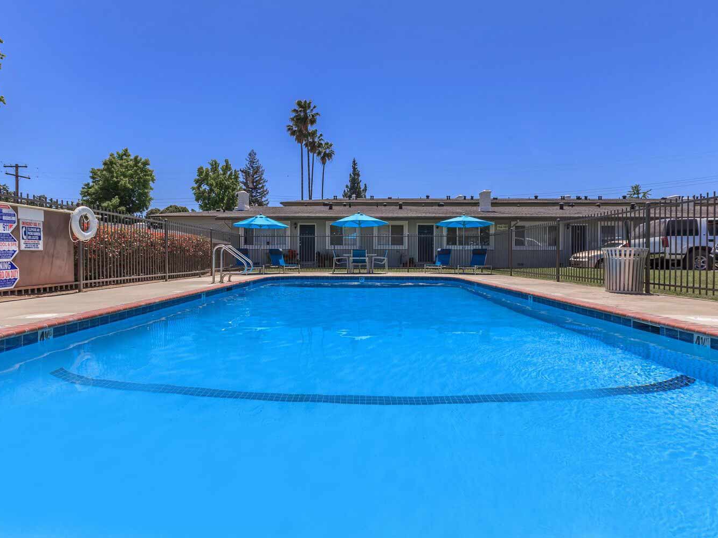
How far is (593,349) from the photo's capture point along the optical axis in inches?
182

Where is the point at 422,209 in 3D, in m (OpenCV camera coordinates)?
(3.25, -3.06, 20.10)

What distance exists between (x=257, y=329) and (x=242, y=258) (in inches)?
225

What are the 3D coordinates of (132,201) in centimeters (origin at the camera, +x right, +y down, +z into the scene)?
(-1901, -570, 3191)

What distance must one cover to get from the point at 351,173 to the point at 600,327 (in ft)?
193

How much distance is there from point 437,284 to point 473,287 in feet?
4.31

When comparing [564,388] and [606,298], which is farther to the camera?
[606,298]

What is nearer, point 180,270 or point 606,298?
point 606,298

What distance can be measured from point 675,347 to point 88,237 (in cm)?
941

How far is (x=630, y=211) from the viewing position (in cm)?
787

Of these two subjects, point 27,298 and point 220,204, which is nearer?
point 27,298

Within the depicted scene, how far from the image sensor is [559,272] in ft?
38.3

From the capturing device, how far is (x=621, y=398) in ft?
9.99

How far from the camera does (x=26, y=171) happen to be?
28803 mm

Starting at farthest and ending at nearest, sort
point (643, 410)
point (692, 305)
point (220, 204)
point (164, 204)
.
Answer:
point (164, 204), point (220, 204), point (692, 305), point (643, 410)

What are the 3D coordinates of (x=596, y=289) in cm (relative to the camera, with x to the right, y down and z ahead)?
(522, 45, 875)

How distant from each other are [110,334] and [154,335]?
537 millimetres

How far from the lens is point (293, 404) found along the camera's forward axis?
288cm

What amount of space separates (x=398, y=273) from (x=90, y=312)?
1004 cm

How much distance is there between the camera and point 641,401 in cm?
299

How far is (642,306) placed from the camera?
596 centimetres

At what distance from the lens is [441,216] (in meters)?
18.0

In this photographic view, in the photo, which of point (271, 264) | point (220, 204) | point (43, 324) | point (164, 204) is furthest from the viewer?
point (164, 204)
